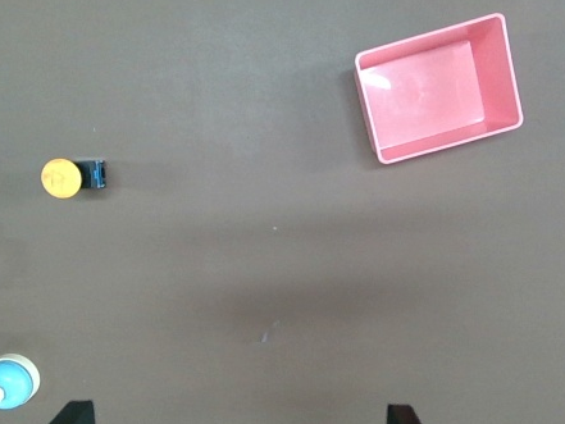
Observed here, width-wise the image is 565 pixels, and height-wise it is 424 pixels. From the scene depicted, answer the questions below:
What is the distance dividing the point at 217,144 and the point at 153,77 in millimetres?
100

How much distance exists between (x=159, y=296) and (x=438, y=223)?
339mm

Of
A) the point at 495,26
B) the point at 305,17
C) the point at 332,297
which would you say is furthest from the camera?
the point at 332,297

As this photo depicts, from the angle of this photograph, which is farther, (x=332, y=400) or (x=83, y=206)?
(x=332, y=400)

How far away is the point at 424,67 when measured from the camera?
1.783 ft

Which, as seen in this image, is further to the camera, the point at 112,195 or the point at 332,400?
the point at 332,400

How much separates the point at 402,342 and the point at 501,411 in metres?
0.159

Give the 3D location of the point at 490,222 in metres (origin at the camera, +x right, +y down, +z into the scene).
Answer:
(0.240, 0.012, 0.573)

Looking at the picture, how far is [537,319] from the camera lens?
591 millimetres

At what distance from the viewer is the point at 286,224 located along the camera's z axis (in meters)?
0.574

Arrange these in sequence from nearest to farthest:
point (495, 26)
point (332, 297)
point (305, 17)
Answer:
point (495, 26), point (305, 17), point (332, 297)

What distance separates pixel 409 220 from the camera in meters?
0.573

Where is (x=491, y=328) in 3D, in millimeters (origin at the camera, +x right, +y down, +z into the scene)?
(253, 141, 593)

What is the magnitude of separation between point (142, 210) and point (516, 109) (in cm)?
41.1

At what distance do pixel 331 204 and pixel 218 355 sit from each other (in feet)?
0.753

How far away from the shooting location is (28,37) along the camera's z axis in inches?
21.31

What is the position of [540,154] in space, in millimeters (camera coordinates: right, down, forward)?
(290, -65, 561)

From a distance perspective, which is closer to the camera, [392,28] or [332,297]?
[392,28]

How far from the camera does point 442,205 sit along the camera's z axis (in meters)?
0.571

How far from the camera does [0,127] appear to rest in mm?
556

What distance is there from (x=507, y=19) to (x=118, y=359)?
1.941ft

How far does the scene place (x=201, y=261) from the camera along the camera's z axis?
58.1cm

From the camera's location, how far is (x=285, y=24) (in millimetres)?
540
